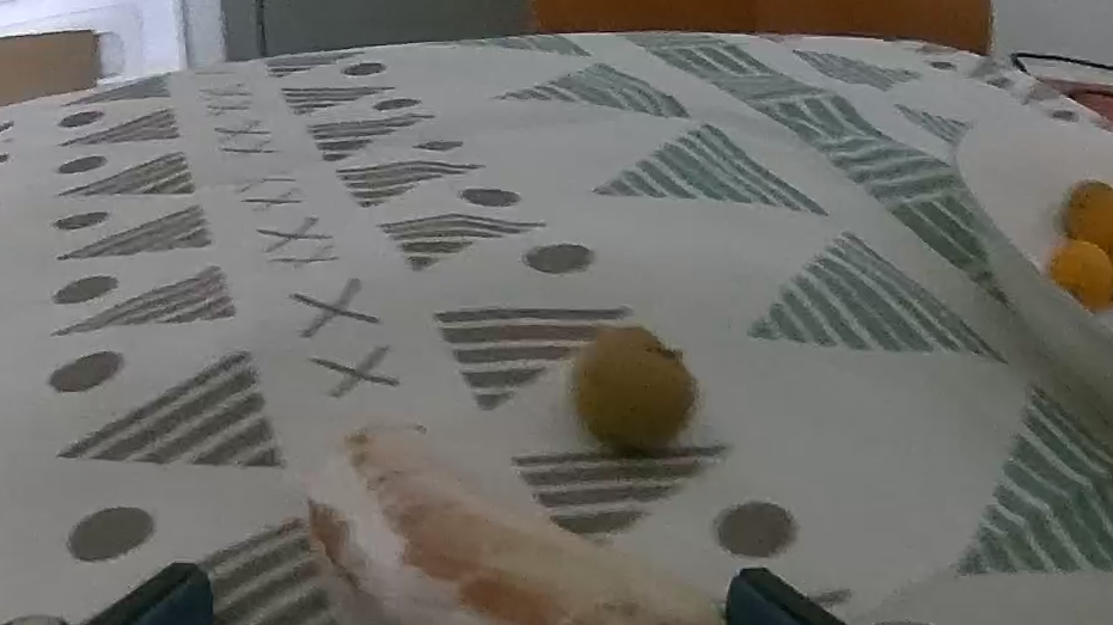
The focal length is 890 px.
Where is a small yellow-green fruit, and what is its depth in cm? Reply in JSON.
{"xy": [633, 387], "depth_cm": 18.4}
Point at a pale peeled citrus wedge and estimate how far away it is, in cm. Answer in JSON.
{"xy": [519, 612], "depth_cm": 13.9}
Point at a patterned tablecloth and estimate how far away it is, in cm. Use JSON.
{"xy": [124, 313], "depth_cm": 21.9}
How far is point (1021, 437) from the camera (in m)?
0.194
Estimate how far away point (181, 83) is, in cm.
36.4
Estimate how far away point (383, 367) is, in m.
0.207
